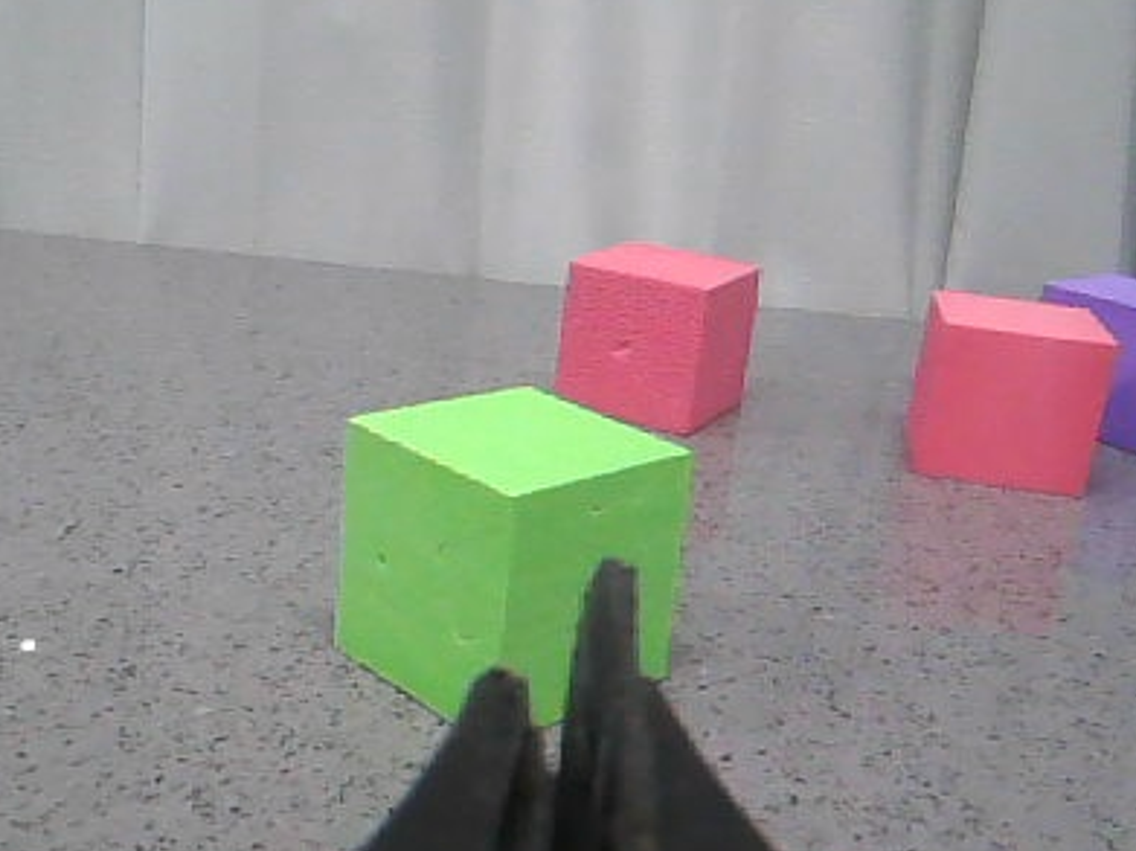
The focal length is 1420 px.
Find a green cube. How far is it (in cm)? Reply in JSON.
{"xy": [492, 501], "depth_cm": 30.6}
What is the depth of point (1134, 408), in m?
0.590
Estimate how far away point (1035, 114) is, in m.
0.752
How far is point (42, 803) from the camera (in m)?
0.286
